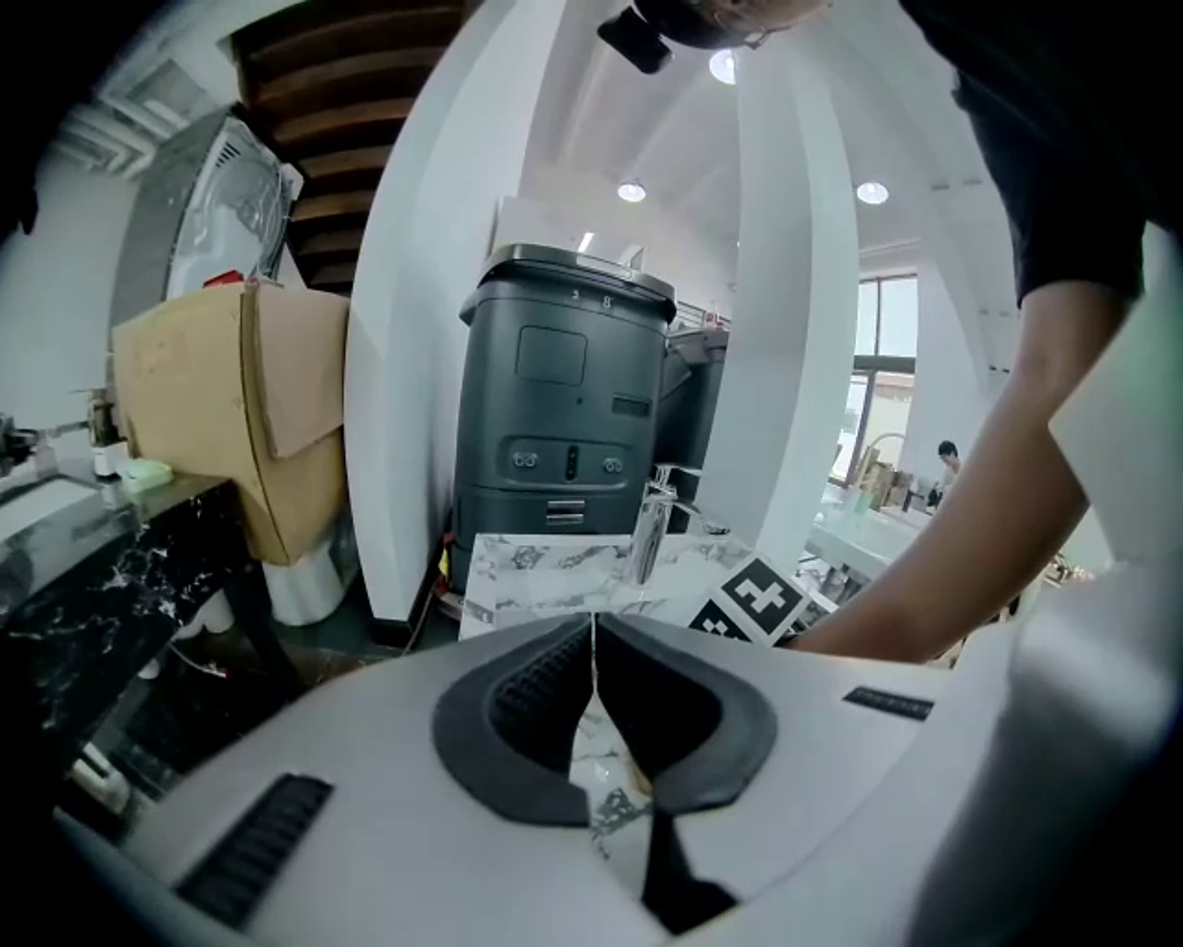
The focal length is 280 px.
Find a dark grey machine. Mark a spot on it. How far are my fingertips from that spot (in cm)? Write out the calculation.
Where the fingertips would meet: at (610, 605), depth: about 11.0 cm
Dark grey machine: at (564, 417), depth: about 65.7 cm
Forward = object depth - fingertip depth = 65.7 - 11.0 = 54.7 cm
Right of the fingertips: about -7.1 cm
Down from the fingertips: about -19.7 cm
Straight-line distance = sqrt(forward^2 + right^2 + down^2) = sqrt(54.7^2 + (-7.1)^2 + (-19.7)^2) = 58.6 cm
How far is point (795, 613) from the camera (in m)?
0.171
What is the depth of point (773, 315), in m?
0.492
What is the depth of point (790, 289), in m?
0.441
